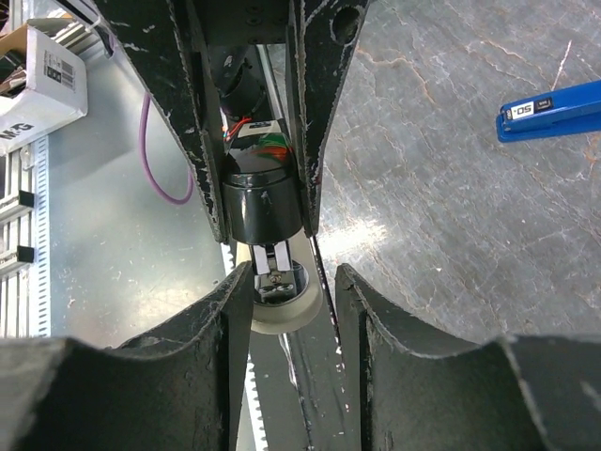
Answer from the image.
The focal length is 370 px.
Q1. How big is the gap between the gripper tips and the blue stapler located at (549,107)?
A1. 34.1 centimeters

